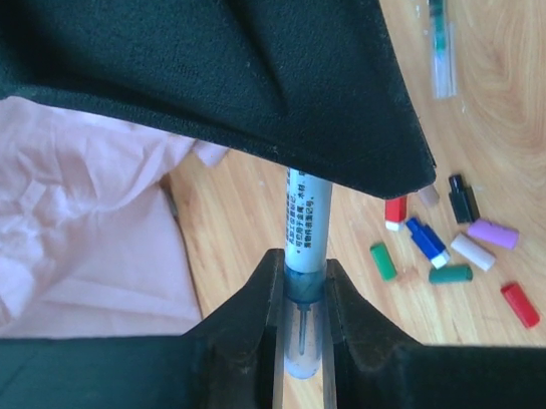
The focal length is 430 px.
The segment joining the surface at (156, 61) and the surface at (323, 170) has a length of 3.8 centimetres.
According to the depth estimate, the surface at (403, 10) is 27.2 centimetres from the camera.
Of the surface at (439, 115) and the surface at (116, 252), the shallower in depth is the surface at (439, 115).
